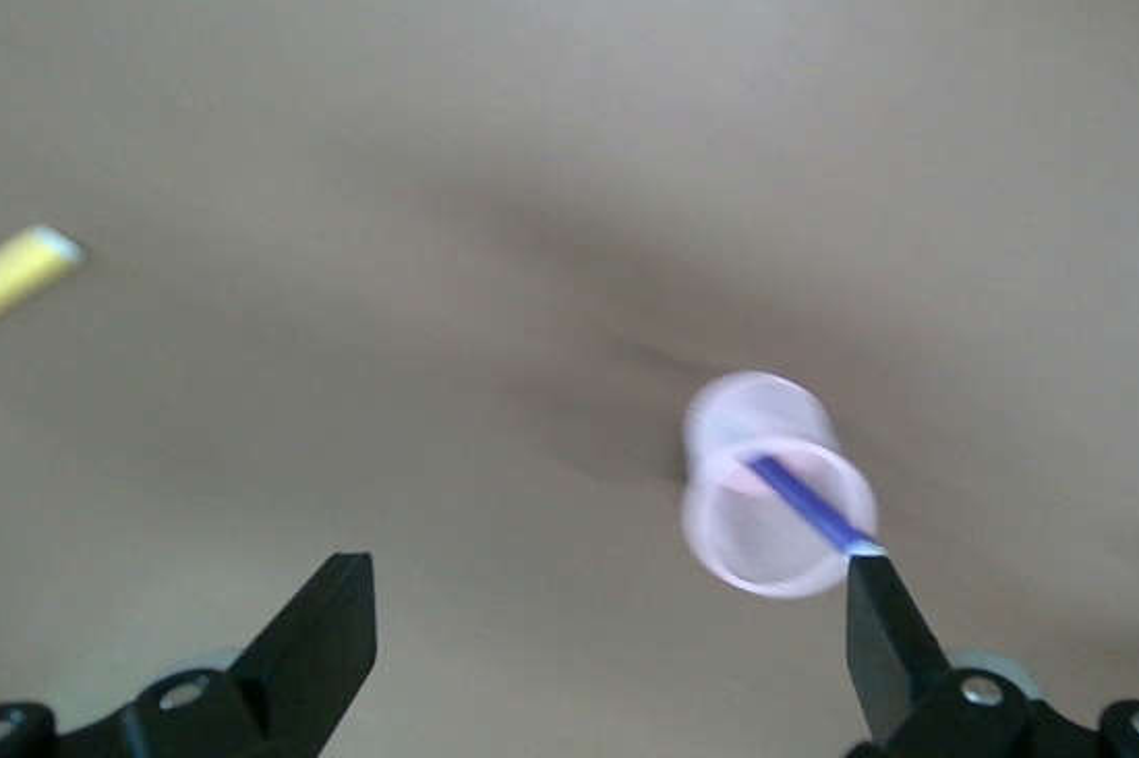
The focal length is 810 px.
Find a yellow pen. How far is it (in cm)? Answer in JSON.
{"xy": [32, 268], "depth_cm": 45.8}
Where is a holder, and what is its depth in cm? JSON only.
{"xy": [771, 489], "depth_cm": 46.6}
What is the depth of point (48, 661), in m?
0.53
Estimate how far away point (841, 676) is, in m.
0.55
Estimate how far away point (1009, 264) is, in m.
0.48
